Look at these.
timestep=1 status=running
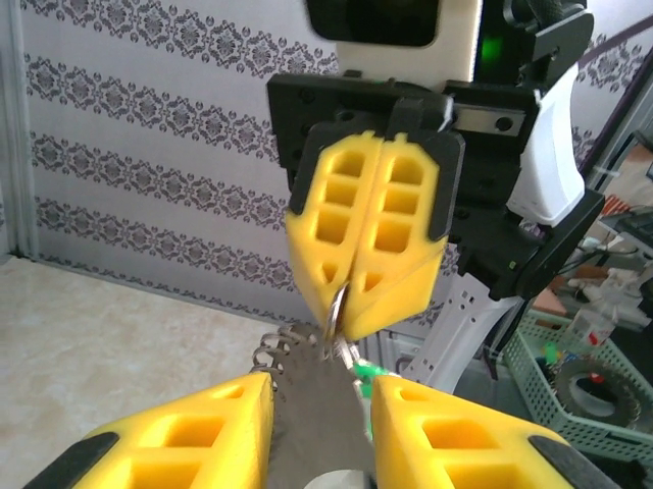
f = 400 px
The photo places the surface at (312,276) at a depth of 12.2 centimeters.
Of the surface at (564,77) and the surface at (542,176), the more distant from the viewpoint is the surface at (542,176).
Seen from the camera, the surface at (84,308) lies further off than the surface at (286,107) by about 55.4 centimeters.
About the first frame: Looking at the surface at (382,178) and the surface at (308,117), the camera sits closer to the surface at (382,178).
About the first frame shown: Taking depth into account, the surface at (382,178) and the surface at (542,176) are 27.0 centimeters apart.
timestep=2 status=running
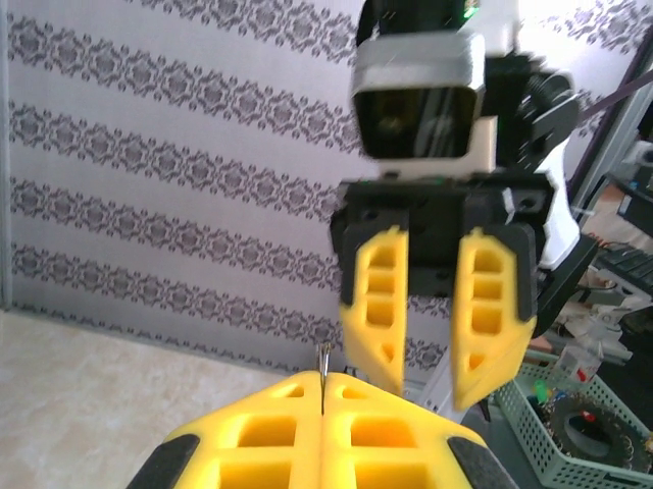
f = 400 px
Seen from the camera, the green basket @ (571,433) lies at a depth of 76.0 centimeters.
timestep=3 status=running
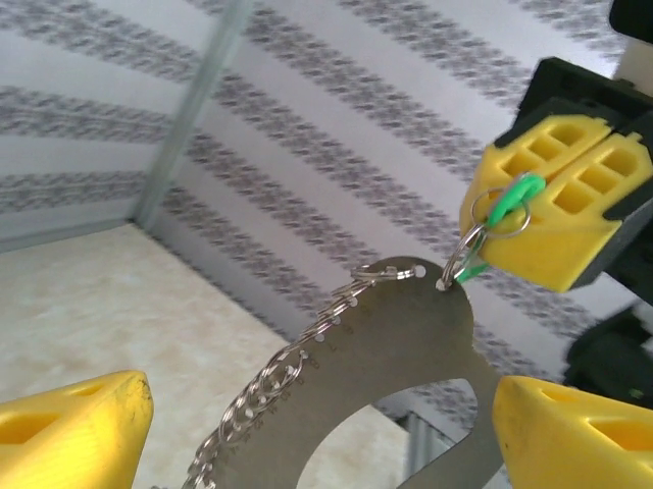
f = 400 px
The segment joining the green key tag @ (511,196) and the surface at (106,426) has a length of 12.8 centimeters.
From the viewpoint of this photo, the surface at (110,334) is 57.6 centimeters away.
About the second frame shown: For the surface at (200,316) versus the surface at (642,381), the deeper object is the surface at (642,381).
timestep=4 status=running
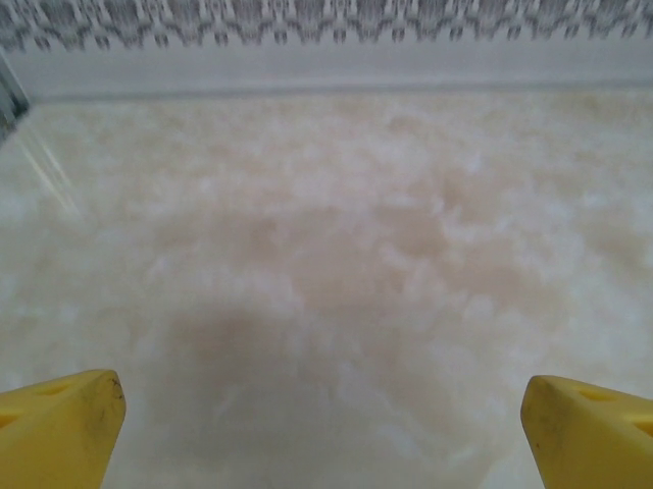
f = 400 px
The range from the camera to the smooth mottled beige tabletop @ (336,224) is 29.0 centimeters.
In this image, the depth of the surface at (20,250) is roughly 27.8 centimeters.
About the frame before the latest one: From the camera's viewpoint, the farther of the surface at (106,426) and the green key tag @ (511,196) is the green key tag @ (511,196).
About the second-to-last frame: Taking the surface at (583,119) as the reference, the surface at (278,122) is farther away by 63.7 centimeters.
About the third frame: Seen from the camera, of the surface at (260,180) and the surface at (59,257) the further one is the surface at (260,180).
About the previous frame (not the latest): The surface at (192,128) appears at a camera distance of 84.1 centimeters.
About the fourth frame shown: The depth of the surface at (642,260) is 26.5 centimeters.
